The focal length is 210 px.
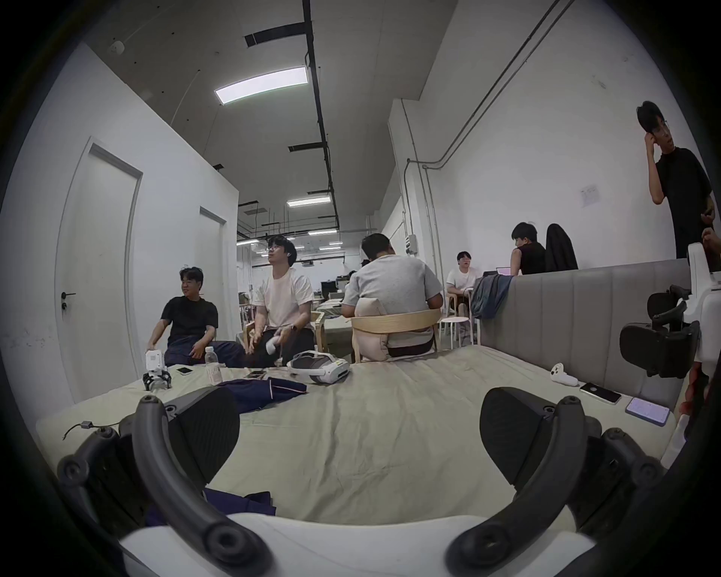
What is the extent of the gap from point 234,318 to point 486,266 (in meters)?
4.376

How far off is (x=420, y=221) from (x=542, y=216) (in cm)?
244.4

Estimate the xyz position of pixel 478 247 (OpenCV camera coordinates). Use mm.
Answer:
(1867, -664, 3020)

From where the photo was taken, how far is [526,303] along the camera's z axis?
729mm

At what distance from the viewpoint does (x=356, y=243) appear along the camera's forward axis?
7.404m

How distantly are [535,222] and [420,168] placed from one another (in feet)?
9.328

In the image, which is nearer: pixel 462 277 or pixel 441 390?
pixel 441 390

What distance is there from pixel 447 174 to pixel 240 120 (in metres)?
4.773

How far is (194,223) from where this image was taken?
2363 mm

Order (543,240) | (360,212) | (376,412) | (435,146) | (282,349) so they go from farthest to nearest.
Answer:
1. (360,212)
2. (435,146)
3. (543,240)
4. (282,349)
5. (376,412)

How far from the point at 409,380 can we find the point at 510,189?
2.628 meters

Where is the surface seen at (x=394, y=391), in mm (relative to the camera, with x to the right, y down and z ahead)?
(121, 373, 715)

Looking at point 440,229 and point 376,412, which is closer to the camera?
point 376,412

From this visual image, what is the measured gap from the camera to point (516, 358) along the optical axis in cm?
78.6

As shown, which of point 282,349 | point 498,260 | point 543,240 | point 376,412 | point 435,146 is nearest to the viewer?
point 376,412

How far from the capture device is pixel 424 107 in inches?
144.32

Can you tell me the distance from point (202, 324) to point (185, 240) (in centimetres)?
155.8

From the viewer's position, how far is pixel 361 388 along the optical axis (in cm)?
76.8

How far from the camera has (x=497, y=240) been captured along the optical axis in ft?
8.248

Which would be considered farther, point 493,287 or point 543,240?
point 543,240

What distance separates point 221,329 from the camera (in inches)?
120.78

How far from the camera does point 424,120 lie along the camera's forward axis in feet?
12.544

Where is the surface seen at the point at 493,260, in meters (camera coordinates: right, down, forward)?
(1.906, -0.418, 2.671)
